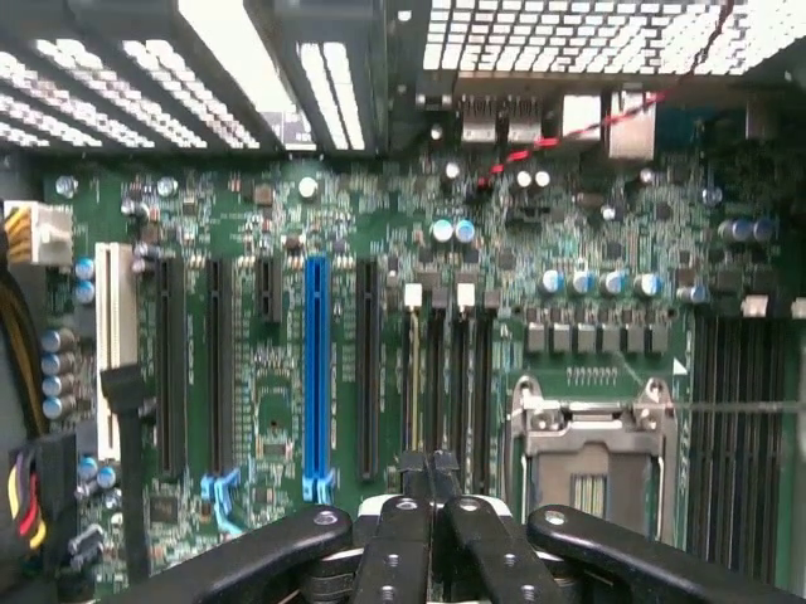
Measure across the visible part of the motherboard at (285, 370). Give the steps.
Real span ≈ 27.6 cm
Endpoints: (46, 380), (694, 354)
Span in the image = √((694 − 46)² + (380 − 354)²) = 649 px
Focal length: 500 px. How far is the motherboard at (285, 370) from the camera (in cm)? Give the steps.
Distance from the camera = focal length × real span ÷ span in the image = 500 × 27.6 ÷ 649 = 21.3 cm
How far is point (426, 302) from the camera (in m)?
0.21
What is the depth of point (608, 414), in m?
0.21
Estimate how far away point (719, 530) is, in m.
0.22
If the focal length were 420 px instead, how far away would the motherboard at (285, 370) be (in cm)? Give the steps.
Distance from the camera = focal length × real span ÷ span in the image = 420 × 27.6 ÷ 649 = 17.9 cm
